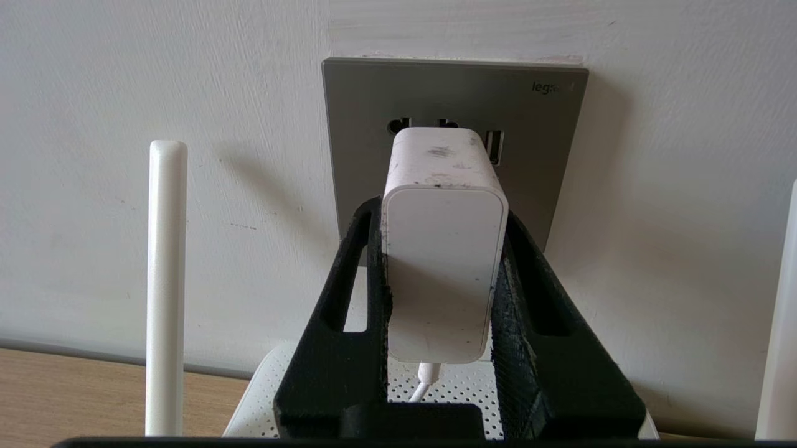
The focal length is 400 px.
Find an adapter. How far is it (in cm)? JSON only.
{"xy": [444, 248], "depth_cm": 10.0}
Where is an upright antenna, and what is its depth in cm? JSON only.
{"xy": [166, 280], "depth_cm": 15.5}
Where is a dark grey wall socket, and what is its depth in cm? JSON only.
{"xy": [455, 93], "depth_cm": 12.6}
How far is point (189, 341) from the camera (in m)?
0.23
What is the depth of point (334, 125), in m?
0.14
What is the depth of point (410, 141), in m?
0.12
